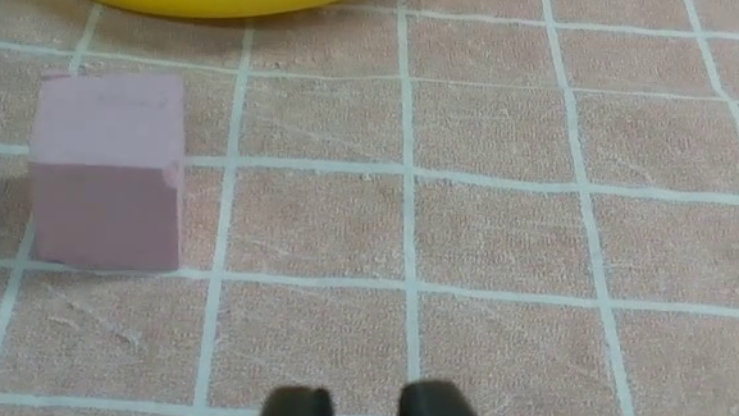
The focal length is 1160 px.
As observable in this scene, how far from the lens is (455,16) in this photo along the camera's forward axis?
0.375 meters

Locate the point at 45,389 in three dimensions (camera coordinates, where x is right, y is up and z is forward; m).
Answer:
(-0.072, -0.041, 0.258)

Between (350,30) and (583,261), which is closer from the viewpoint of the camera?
(583,261)

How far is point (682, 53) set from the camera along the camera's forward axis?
0.371 metres

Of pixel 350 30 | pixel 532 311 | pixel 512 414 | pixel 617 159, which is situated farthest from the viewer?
pixel 350 30

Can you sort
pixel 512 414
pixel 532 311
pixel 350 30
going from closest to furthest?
1. pixel 512 414
2. pixel 532 311
3. pixel 350 30

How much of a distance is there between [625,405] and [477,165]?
0.272 ft

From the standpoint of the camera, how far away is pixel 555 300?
0.292 metres

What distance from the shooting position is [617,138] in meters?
0.339

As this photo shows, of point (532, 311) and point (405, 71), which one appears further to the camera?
point (405, 71)

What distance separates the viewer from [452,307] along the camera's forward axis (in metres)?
0.287

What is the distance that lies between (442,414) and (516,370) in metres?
0.172

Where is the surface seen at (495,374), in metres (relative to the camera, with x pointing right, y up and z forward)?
(0.029, -0.039, 0.274)

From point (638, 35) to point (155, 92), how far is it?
0.557 feet

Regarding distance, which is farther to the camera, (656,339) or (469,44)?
(469,44)

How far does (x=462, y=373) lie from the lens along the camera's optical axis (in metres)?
0.273

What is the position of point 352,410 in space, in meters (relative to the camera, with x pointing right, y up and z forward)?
(-0.004, -0.045, 0.262)

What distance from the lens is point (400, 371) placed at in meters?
0.271

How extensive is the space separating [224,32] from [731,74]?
0.518 ft

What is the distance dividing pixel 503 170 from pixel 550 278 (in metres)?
0.040

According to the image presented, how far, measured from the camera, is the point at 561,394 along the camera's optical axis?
27.1 centimetres

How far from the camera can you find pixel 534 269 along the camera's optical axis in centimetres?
29.8

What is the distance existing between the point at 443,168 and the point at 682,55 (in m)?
0.098
